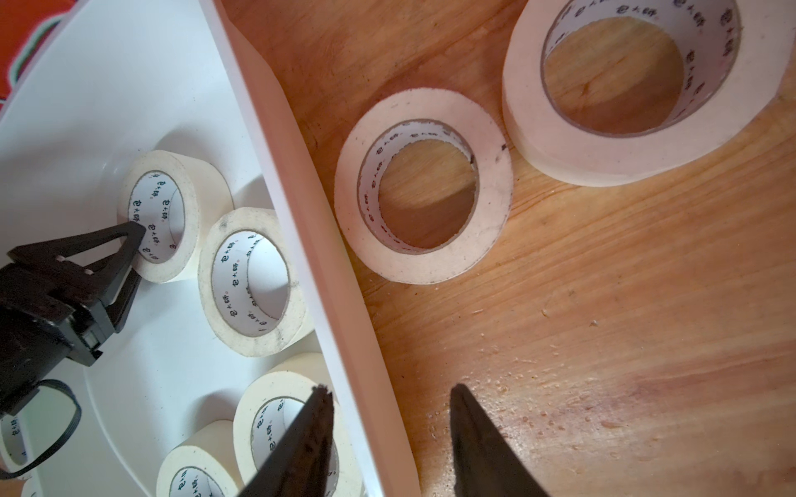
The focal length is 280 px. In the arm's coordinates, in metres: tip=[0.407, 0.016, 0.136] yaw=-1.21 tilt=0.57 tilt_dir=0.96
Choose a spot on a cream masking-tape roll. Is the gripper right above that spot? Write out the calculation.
Cream masking-tape roll: pixel (418, 114)
Going straight down, the gripper lands at: (447, 317)
Offset right in the image ≈ -0.013 m
Offset up in the image ≈ 0.127 m
Image right, in the arm's axes = (cos(yaw), sin(yaw)) = (cos(-1.21), sin(-1.21)) = (0.353, -0.936)
Image up, in the arm's axes = (-sin(yaw), cos(yaw)) = (0.936, 0.353)
Move = offset right × image right + offset up × image up = -0.013 × (0.353, -0.936) + 0.127 × (0.936, 0.353) = (0.114, 0.057) m
Goal = tip + move = (0.407, 0.016) + (0.114, 0.057) = (0.521, 0.073) m
Distance to move = √(0.114² + 0.057²) = 0.127 m
Lined up (within 0.02 m)? 0.127 ≥ 0.02, so no
